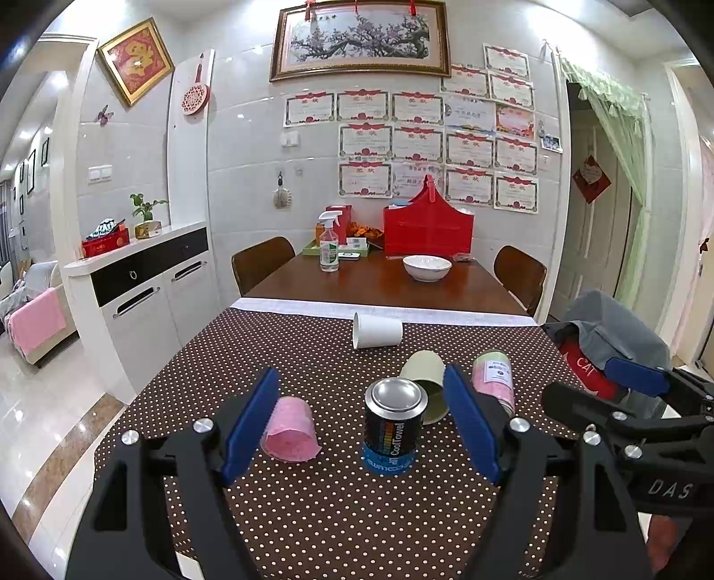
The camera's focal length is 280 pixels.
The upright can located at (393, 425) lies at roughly 24 cm from the camera.
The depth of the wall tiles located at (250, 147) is 130 cm.
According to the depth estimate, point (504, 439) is 7 cm from the camera.
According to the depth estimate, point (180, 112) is 121 cm from the camera.
